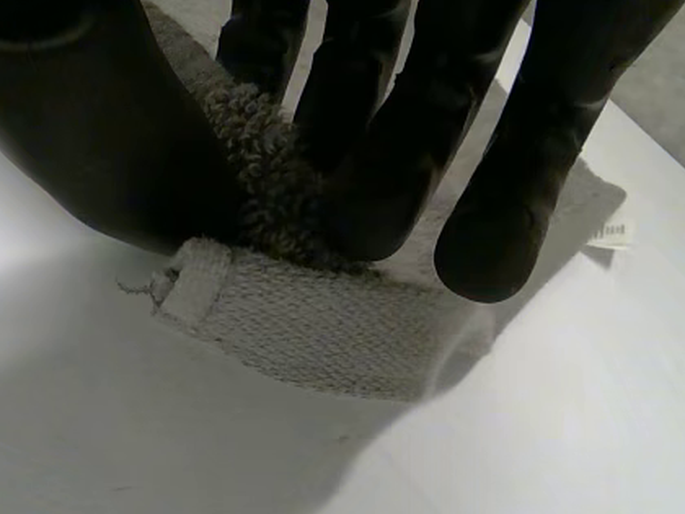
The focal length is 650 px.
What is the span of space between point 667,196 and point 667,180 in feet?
0.14

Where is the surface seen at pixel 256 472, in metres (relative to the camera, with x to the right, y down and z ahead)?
(-0.021, 0.052, 0.152)

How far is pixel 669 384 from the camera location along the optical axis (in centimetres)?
30.1

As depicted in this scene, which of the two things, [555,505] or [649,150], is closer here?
[555,505]

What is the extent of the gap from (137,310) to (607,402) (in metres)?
0.19

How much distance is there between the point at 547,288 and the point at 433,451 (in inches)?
5.32

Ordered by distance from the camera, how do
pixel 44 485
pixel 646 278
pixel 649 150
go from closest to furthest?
pixel 44 485 < pixel 646 278 < pixel 649 150

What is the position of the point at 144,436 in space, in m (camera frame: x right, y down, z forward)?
(-0.045, 0.041, 0.141)

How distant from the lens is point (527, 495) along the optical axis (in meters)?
0.20

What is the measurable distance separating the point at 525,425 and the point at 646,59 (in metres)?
0.49

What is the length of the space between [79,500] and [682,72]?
2.049 ft

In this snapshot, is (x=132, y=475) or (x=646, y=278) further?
(x=646, y=278)

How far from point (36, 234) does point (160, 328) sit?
0.134 ft

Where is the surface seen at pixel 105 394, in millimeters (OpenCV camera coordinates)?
(-55, 32, 142)

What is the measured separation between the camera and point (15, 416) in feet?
0.42

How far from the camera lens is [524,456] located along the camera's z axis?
212 mm

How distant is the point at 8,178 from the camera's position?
0.17m

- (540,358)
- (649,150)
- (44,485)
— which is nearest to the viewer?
(44,485)

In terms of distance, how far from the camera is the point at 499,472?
0.655 feet

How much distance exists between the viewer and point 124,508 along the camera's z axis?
0.13 m

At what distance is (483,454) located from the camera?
0.20 m

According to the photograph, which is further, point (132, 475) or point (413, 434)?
point (413, 434)

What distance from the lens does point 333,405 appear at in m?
0.18
